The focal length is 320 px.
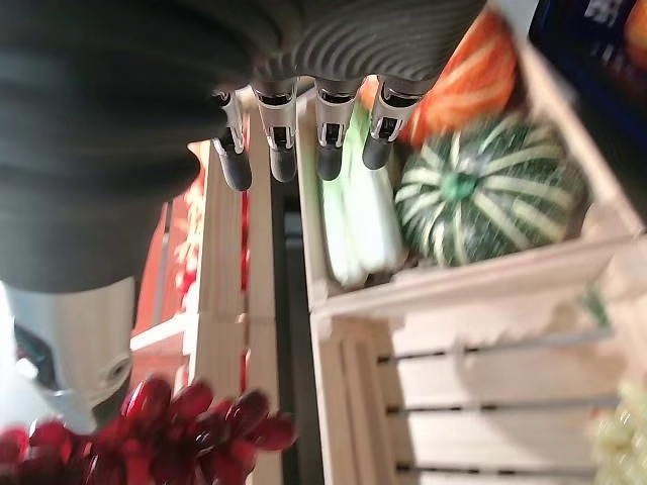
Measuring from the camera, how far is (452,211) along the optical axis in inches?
15.97

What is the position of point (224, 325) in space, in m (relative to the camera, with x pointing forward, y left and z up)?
(0.450, 0.113, -0.096)

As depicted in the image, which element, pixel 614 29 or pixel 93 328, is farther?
pixel 614 29

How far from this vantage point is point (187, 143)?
6.5 cm

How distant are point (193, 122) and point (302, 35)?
0.031 metres

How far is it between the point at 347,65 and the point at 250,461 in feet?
0.620

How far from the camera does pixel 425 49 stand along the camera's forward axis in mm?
79

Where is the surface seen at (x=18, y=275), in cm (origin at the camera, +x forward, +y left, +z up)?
(6.2, 5.5, -0.4)

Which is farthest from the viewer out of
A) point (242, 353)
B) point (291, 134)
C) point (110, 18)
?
point (242, 353)

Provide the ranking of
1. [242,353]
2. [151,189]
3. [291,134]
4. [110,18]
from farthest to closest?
[242,353] > [291,134] > [151,189] > [110,18]

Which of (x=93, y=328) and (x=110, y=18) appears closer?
(x=110, y=18)

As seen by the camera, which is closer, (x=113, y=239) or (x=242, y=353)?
(x=113, y=239)

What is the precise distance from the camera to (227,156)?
0.158m

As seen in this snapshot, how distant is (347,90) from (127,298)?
106 millimetres

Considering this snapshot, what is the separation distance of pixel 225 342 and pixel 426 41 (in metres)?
0.425

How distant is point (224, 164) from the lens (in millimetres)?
164

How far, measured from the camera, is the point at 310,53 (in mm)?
78

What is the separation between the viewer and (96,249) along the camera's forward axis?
6.4 centimetres

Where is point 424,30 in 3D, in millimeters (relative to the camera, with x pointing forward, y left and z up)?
(73, -27, 51)

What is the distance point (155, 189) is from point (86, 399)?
5.8cm

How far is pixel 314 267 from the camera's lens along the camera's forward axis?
1.746 feet

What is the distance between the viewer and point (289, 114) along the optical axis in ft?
0.496
